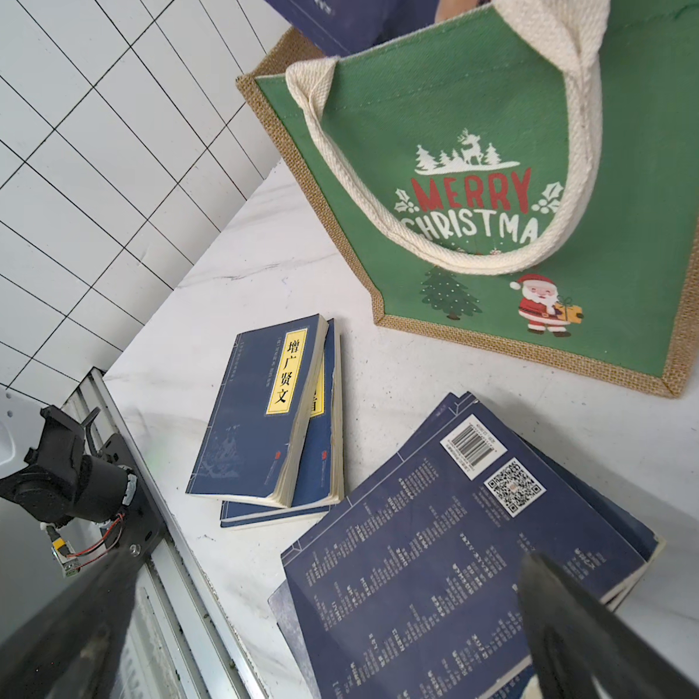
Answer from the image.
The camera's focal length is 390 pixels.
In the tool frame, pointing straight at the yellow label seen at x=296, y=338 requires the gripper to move down.
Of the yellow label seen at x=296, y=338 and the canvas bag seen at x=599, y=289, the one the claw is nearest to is the canvas bag.
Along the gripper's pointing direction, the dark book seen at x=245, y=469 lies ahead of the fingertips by 0.218 metres.
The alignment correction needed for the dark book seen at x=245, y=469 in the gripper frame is 0.077 metres left and 0.171 metres down.
